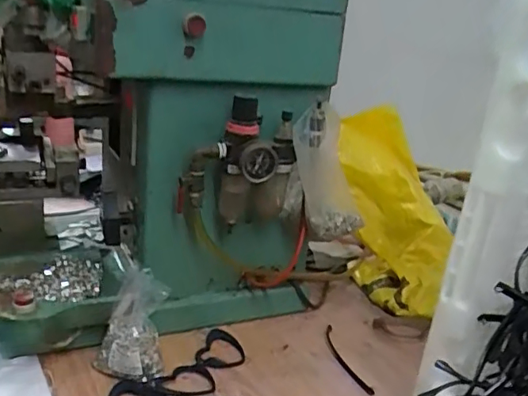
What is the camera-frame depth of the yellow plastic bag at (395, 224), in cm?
83.8
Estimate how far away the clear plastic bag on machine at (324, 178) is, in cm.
65.1
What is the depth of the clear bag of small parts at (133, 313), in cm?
60.9
